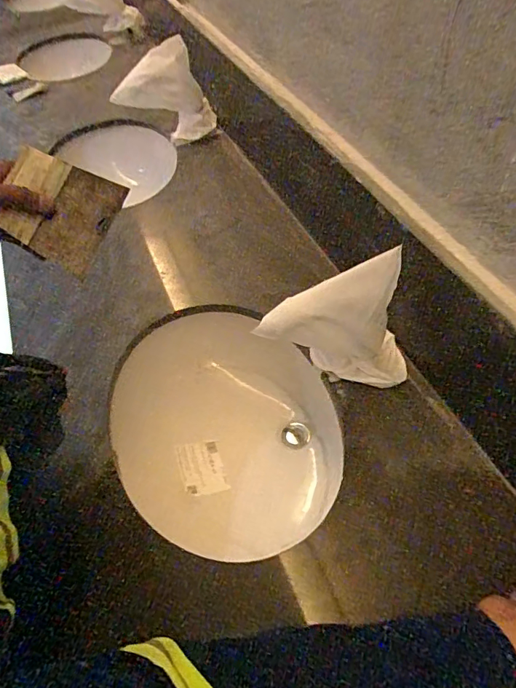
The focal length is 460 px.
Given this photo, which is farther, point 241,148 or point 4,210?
point 241,148

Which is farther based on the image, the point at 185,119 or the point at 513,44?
the point at 185,119

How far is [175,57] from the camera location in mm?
998

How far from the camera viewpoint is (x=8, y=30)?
2.13 m

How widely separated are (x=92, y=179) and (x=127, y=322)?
0.38 meters

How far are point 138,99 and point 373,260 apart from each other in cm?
78.8

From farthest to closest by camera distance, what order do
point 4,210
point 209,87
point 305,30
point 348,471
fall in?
1. point 209,87
2. point 305,30
3. point 348,471
4. point 4,210

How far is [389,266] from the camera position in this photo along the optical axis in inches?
23.00

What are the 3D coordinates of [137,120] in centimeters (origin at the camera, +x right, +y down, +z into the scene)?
(-31.9, -59.1, 121.8)

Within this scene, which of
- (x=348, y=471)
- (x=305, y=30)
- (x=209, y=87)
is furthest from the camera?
(x=209, y=87)

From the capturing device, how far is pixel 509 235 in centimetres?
49.1

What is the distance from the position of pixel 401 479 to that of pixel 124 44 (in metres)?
1.68

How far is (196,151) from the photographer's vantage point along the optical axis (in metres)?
1.16

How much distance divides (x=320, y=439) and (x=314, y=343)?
29.8 cm

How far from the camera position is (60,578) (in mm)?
366

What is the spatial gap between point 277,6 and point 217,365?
63.0 cm

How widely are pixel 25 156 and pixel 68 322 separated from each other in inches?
17.23

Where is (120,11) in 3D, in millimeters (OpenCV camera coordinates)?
(-449, -1081, 1504)

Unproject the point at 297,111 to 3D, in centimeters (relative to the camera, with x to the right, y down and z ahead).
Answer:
(6.8, -40.4, 80.3)

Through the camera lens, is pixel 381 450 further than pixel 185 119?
No

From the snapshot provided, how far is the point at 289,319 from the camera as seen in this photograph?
0.57 m

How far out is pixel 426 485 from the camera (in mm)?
588

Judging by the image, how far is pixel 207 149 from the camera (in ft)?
3.75
